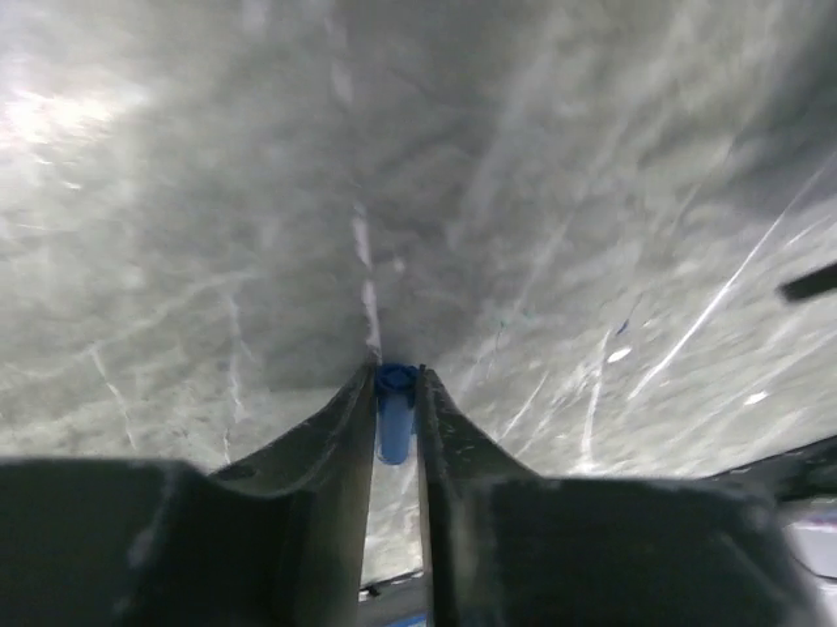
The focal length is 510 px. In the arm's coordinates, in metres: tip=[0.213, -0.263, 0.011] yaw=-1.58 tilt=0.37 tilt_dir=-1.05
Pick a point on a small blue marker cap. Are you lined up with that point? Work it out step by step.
Small blue marker cap: at (394, 378)
Spot straight below the gripper: (396, 377)
Error right in the image ~ -0.001 m
Error up in the image ~ 0.002 m
Image right, in the arm's axes = (cos(yaw), sin(yaw)) = (cos(-1.58), sin(-1.58)) = (-0.009, -1.000)
Image up, in the arm's axes = (-sin(yaw), cos(yaw)) = (1.000, -0.009)
Move = error right * image right + error up * image up = -0.001 * (-0.009, -1.000) + 0.002 * (1.000, -0.009) = (0.002, 0.001) m
Goal = tip + move = (0.213, -0.263) + (0.002, 0.001) = (0.215, -0.262) m
Distance to move = sqrt(0.002**2 + 0.001**2) = 0.002 m
Lined up (within 0.02 m)? 0.002 < 0.02, so yes
